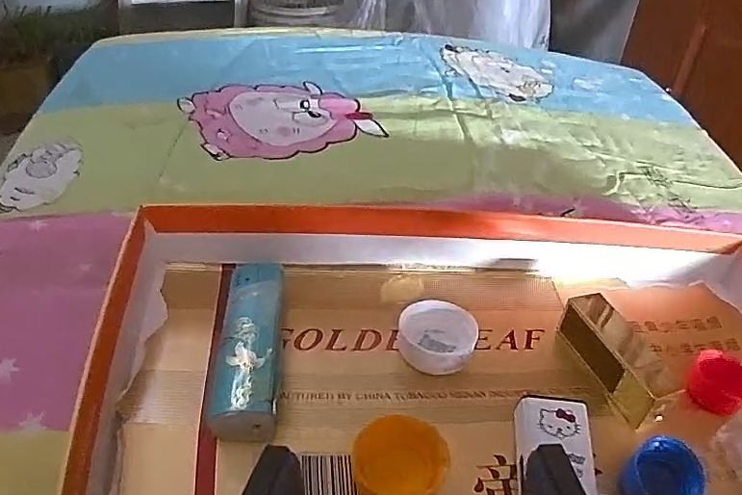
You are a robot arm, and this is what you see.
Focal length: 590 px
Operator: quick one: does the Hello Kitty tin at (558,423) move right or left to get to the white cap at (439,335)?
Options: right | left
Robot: left
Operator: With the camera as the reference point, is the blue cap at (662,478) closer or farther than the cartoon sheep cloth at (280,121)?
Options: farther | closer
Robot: closer
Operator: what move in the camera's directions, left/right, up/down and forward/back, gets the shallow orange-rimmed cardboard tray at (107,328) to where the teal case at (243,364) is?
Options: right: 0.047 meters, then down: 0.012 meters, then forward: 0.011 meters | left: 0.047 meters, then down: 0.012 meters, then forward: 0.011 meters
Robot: right: 0.047 meters, then down: 0.012 meters, then forward: 0.011 meters
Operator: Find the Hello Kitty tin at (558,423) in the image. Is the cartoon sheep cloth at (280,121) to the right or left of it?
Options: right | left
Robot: left
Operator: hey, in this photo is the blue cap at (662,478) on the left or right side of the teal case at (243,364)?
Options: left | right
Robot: right
